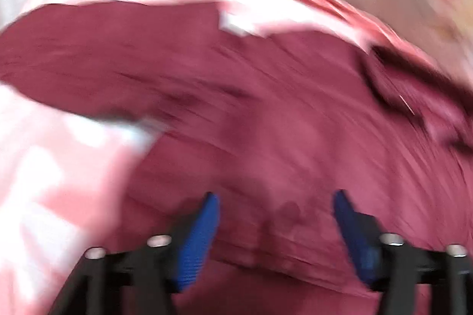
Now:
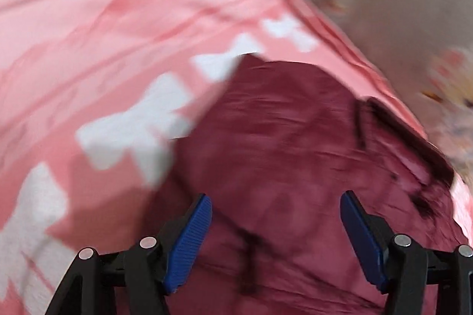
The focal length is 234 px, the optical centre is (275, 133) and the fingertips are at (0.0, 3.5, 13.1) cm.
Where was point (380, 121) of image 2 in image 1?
[390, 64]
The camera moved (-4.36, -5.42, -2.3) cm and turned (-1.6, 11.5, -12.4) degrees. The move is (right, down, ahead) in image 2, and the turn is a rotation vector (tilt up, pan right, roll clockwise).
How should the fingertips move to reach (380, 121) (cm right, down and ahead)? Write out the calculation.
Match in image 1: (390, 64)
Lens distortion: too large to triangulate
Depth: about 32.7 cm
Right of the camera: about 15.7 cm
Down from the camera: about -1.7 cm
Offset = (right, down, depth) - fingertips = (15.7, -1.7, 32.7) - (0.0, 3.5, 13.1) = (15.7, -5.2, 19.6) cm
Between the fingers? no
